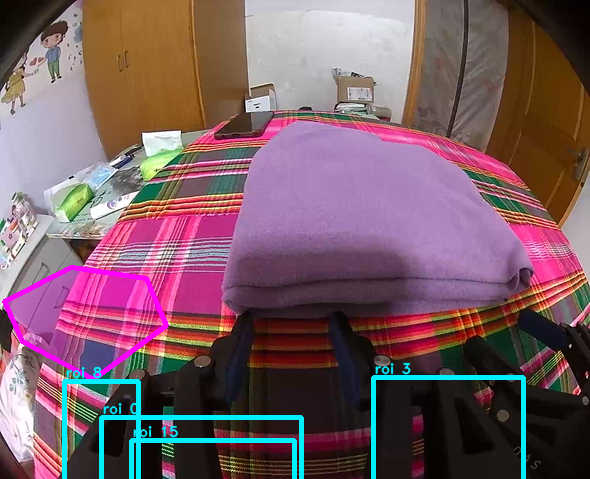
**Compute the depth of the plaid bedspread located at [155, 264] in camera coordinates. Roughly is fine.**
15 cm.

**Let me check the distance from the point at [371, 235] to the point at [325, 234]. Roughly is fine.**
2 cm.

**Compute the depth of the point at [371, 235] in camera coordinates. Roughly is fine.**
11 cm.

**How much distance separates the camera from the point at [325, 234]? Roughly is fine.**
11 cm.

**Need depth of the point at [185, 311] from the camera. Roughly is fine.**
13 cm.

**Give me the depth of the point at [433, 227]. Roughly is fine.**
12 cm.

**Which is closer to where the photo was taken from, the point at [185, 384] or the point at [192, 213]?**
The point at [185, 384].

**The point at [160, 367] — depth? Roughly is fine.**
10 cm.

